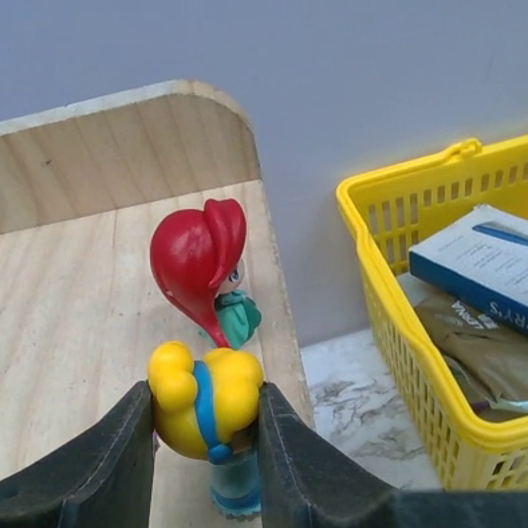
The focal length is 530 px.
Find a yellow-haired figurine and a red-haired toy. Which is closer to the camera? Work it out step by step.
Yellow-haired figurine: pixel (207, 398), depth ≈ 12.9 cm
Red-haired toy: pixel (197, 244), depth ≈ 16.9 cm
Depths: 12.9 < 16.9
Closer to the camera: yellow-haired figurine
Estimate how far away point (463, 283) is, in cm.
51.0
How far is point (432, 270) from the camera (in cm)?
54.1
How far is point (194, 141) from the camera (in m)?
0.248
